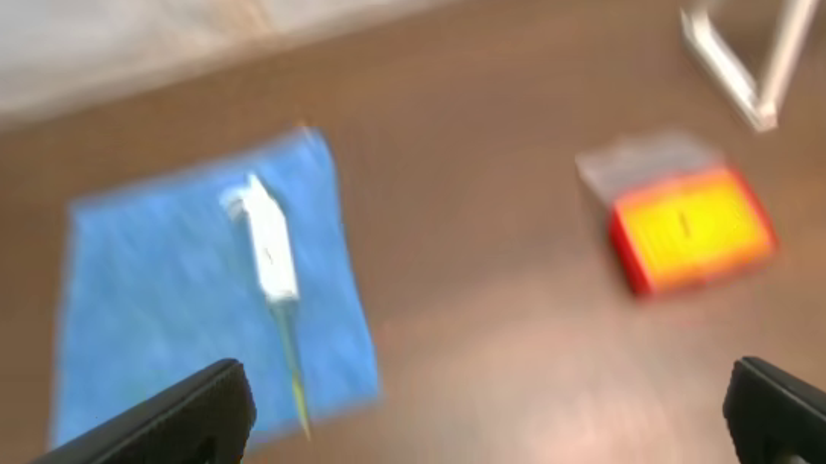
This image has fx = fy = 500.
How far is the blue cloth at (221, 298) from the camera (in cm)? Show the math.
Physical span ≈ 29.7 cm
Endpoints: (56, 333), (353, 271)
Apparent span = √((353 − 56)² + (333 − 271)²) = 303 px
Distance = focal length × physical span / apparent span = 500 × 29.7 / 303 = 49.0 cm
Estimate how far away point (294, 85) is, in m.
0.623
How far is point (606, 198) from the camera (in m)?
0.519
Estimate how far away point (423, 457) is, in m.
0.414
